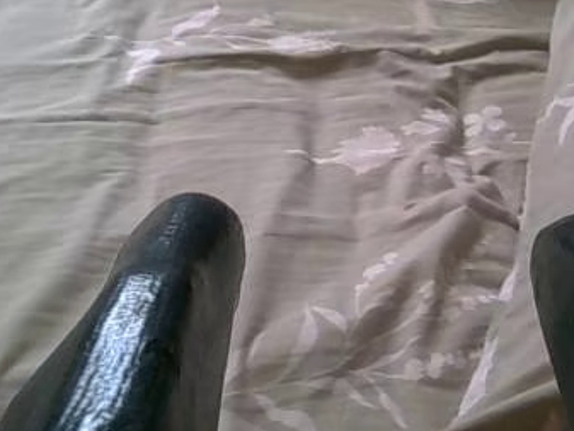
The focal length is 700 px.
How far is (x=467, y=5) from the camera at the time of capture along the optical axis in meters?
0.765

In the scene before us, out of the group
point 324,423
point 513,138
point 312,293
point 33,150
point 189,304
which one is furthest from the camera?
point 513,138

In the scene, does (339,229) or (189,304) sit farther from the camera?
(339,229)

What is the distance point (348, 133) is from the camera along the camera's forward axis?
0.603 metres

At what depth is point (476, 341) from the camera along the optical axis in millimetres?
458

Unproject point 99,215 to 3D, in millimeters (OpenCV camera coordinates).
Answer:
(-136, 0, 505)

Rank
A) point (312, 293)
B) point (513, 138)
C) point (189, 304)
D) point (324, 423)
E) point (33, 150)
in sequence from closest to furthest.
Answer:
point (189, 304) < point (324, 423) < point (312, 293) < point (33, 150) < point (513, 138)

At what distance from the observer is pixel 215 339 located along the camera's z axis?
0.086 metres

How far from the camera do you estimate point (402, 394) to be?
42.8cm

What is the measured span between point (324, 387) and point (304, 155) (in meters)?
0.218

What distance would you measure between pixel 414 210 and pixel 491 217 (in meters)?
0.064

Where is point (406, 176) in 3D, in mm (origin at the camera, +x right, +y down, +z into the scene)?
(99, -33, 568)

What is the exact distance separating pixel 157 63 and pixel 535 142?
1.134 ft

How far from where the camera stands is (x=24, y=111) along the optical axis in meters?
0.572

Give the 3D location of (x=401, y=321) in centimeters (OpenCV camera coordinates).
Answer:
(7.7, 7.1, 46.0)

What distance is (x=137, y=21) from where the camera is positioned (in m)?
0.676

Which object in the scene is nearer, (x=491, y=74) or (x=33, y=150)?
(x=33, y=150)

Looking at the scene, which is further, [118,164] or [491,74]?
[491,74]

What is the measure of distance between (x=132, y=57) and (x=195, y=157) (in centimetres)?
14.3

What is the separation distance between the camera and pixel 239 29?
0.686 meters

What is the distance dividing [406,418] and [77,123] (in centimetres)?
34.9

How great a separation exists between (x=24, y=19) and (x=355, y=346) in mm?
451

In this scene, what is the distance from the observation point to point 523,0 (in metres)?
0.784
